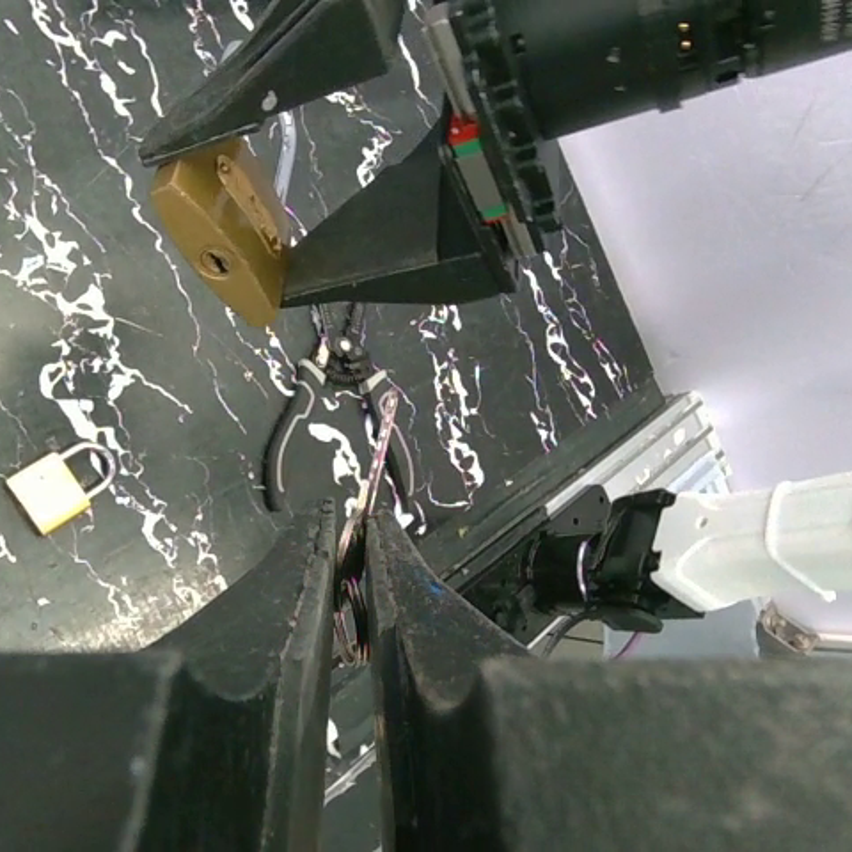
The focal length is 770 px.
Along the camera's viewing axis, the padlock is 21.9 cm out.
The longest visible dimension of the padlock is 5.4 cm.
